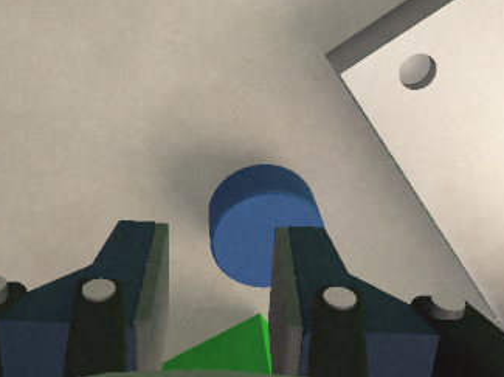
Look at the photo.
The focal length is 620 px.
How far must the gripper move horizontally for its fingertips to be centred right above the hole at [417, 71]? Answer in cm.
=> Approx. 6.5 cm
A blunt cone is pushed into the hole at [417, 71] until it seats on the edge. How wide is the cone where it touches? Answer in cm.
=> Approx. 1.2 cm
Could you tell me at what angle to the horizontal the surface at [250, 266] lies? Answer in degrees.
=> Approx. 0 deg
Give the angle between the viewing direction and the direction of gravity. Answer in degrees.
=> Approx. 30 deg
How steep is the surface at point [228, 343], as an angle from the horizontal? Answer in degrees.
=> Approx. 90 deg
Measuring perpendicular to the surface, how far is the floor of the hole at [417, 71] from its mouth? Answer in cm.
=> Approx. 0.6 cm
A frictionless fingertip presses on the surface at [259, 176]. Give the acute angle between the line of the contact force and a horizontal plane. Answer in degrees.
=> Approx. 0 deg
